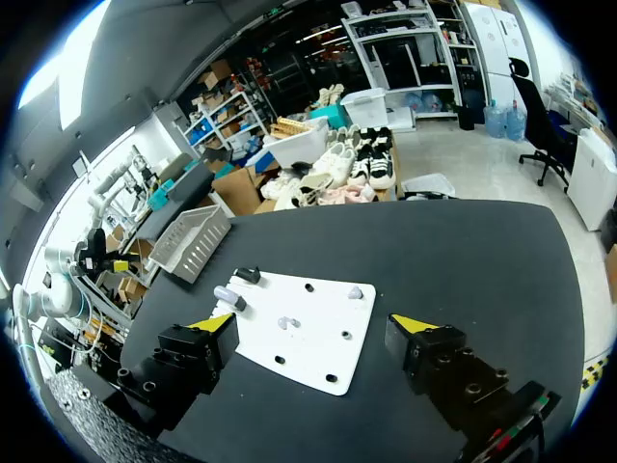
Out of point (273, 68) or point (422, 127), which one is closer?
point (422, 127)

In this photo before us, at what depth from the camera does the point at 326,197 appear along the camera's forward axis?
81.5cm

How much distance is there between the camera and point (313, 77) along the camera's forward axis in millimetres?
2662

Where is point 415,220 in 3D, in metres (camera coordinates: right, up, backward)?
(0.182, 0.039, -0.325)

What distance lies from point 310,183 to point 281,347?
2.331ft

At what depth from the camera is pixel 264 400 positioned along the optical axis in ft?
0.72

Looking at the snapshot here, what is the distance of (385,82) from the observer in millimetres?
1963

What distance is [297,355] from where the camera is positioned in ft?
0.81

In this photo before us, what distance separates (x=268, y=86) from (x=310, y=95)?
0.80 metres

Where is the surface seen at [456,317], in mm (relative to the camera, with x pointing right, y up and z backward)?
(182, -96, -198)

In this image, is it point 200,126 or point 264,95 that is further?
point 200,126

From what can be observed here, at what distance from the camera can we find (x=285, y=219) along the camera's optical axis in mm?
489

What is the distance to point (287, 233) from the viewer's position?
447 millimetres

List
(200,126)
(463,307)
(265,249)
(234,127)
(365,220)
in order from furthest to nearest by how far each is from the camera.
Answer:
1. (200,126)
2. (234,127)
3. (265,249)
4. (365,220)
5. (463,307)

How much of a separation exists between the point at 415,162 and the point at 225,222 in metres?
1.86

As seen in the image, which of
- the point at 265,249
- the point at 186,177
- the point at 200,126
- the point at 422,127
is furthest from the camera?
the point at 200,126

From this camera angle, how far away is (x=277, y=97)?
302.6 cm

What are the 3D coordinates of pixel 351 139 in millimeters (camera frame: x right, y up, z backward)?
(232, 621, -1101)

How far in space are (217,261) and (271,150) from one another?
3.249 feet

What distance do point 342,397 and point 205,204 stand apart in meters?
1.67

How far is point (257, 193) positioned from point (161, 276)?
3.804 ft

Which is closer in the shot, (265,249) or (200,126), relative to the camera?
(265,249)

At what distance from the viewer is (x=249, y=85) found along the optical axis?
2.50 metres
